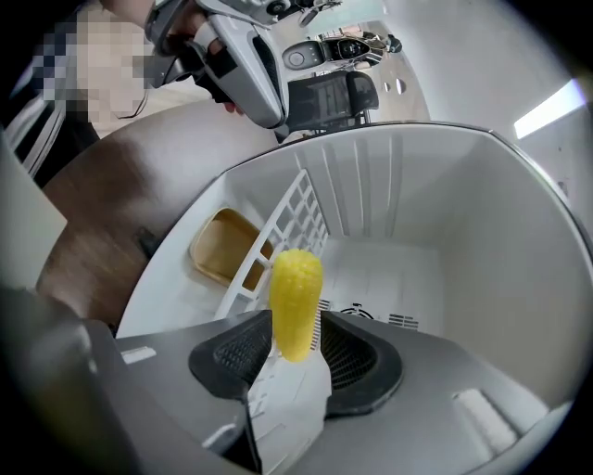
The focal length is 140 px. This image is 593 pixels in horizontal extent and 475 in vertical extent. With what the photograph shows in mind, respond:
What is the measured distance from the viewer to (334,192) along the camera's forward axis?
8.06 inches

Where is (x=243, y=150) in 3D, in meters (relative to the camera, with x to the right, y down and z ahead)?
(-0.148, -0.251, 0.342)

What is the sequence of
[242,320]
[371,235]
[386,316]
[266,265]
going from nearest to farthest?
[242,320] < [266,265] < [386,316] < [371,235]

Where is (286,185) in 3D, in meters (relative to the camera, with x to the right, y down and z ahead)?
(-0.016, -0.093, 0.227)

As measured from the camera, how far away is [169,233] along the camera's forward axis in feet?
0.604

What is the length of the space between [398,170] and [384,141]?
0.039 m

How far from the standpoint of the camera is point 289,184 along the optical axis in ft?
0.733

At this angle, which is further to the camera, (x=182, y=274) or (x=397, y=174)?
(x=182, y=274)

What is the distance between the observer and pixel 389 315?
7.03 inches

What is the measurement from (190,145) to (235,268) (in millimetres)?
284

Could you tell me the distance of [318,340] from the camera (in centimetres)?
19.8

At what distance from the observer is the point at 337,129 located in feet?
0.476

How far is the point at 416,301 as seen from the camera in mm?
170

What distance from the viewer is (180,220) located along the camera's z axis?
0.198 meters

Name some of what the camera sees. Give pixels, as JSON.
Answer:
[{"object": "corn", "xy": [295, 300]}]

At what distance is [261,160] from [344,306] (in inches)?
10.90

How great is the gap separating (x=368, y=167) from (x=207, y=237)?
0.276 m

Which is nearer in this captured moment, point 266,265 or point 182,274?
point 266,265
